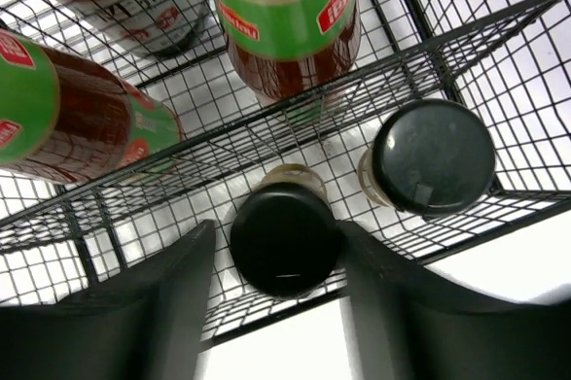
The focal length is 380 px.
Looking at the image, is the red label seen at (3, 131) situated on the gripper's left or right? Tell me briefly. Left for the red label seen at (3, 131).
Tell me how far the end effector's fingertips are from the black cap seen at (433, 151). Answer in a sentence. I'd put it at 6.3 cm.
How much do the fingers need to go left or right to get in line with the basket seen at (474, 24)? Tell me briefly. 6.0 cm to the right or so.
